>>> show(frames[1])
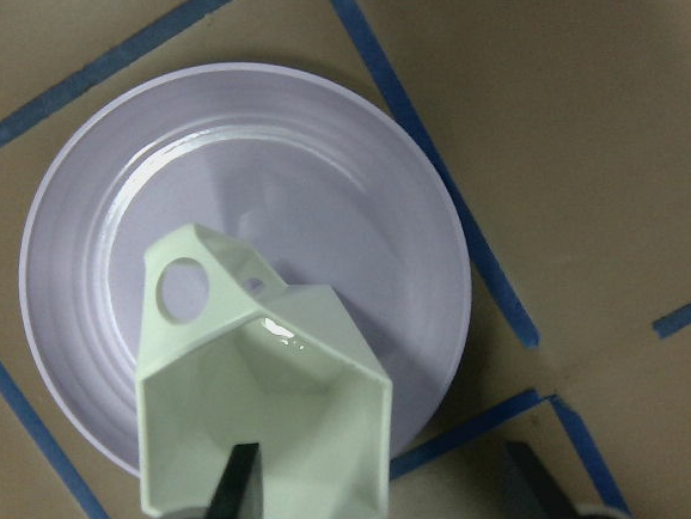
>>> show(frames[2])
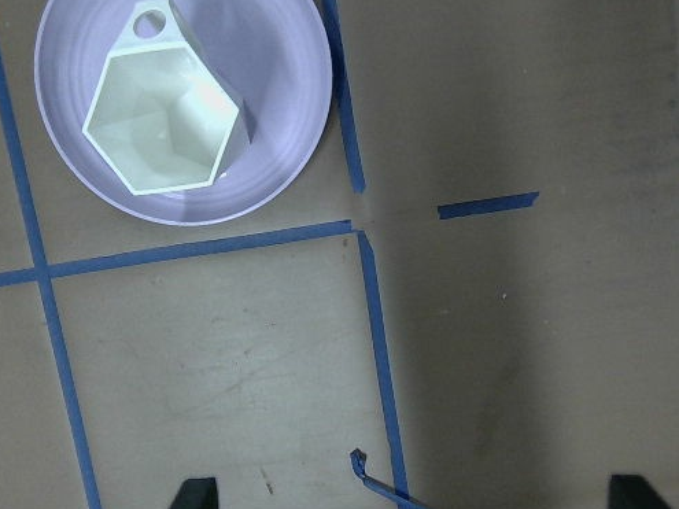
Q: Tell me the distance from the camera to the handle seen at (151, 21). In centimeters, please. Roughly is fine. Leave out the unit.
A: 37
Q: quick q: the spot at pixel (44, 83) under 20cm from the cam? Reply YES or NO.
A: NO
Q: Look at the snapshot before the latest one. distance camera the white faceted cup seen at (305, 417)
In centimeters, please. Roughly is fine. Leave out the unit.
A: 25
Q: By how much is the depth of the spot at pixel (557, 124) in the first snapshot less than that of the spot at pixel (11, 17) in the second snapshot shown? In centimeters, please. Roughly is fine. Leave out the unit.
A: 20
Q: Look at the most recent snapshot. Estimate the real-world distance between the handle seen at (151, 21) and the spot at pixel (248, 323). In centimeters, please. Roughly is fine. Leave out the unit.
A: 22
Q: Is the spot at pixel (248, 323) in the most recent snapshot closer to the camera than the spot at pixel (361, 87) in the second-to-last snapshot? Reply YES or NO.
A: NO
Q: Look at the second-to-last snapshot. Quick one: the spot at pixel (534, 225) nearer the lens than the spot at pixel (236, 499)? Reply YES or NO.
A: NO
